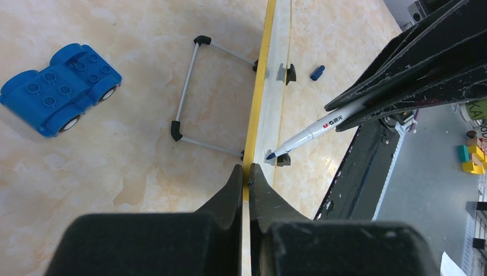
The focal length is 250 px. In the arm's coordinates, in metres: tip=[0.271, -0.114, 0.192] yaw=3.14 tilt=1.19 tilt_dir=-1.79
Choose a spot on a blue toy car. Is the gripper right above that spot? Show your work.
Blue toy car: at (49, 96)
Where the gripper would land: (177, 187)
Error right in the image: about -0.130 m
Error up in the image: about 0.072 m
Image right, in the arm's axes = (cos(yaw), sin(yaw)) = (cos(3.14), sin(3.14)) = (-1.000, 0.002)
Image up, in the arm's axes = (-sin(yaw), cos(yaw)) = (-0.002, -1.000)
Move = error right * image right + error up * image up = -0.130 * (-1.000, 0.002) + 0.072 * (-0.002, -1.000) = (0.130, -0.072) m
Goal = tip + move = (0.271, -0.114) + (0.130, -0.072) = (0.401, -0.186) m
Distance to move = sqrt(0.130^2 + (-0.072)^2) = 0.149 m
Lined up (within 0.02 m)? 0.149 >= 0.02, so no
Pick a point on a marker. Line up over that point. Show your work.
Marker: at (333, 119)
Where the gripper would land: (177, 187)
Error right in the image: about 0.059 m
Error up in the image: about 0.037 m
Image right, in the arm's axes = (cos(yaw), sin(yaw)) = (cos(3.14), sin(3.14)) = (-1.000, 0.002)
Image up, in the arm's axes = (-sin(yaw), cos(yaw)) = (-0.002, -1.000)
Move = error right * image right + error up * image up = 0.059 * (-1.000, 0.002) + 0.037 * (-0.002, -1.000) = (-0.059, -0.037) m
Goal = tip + move = (0.271, -0.114) + (-0.059, -0.037) = (0.212, -0.151) m
Distance to move = sqrt((-0.059)^2 + (-0.037)^2) = 0.070 m
Lined up already (within 0.02 m)? 0.070 >= 0.02, so no
